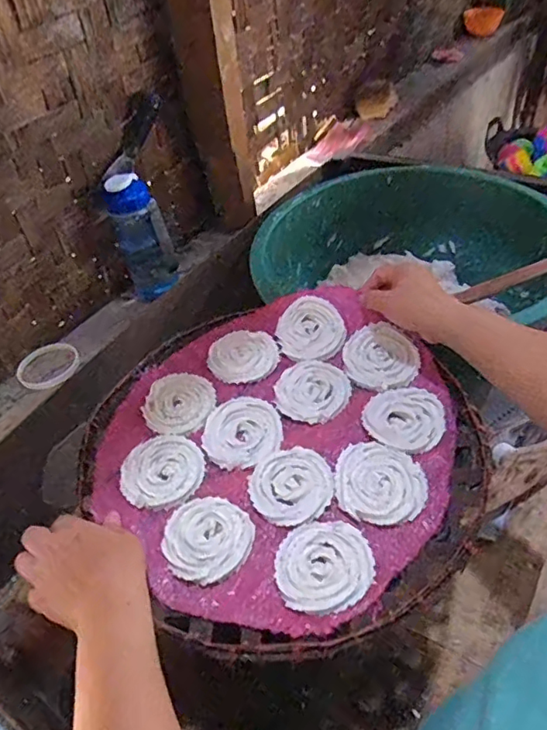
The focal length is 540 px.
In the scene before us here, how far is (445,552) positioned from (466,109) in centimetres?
143.8

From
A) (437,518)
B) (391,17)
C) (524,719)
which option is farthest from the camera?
(391,17)

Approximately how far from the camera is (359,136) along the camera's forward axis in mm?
1324

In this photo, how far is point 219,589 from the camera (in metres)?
0.428

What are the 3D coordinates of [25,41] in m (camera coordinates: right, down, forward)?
(-0.284, -0.371, 0.615)

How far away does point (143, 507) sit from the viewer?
1.594 feet

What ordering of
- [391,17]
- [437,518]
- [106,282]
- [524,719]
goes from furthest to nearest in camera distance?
1. [391,17]
2. [106,282]
3. [437,518]
4. [524,719]

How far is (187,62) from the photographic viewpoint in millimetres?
775

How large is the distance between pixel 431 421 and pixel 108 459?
31.3 cm

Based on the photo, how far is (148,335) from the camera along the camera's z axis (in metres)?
0.747

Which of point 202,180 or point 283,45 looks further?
point 283,45

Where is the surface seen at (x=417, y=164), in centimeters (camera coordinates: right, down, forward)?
(23.4, -32.7, 87.5)

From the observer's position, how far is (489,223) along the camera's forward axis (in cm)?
86.1

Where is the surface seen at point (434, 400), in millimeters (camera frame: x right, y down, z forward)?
(156, 34, 521)

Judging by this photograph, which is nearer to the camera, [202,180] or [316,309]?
[316,309]

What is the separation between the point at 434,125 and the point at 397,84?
0.498 feet

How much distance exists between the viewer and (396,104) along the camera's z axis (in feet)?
4.359

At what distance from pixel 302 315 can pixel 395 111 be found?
0.976m

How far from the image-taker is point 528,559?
619 millimetres

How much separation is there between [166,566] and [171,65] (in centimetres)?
69.3

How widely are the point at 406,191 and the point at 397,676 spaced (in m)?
0.717

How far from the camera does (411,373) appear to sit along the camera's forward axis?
55.0 cm
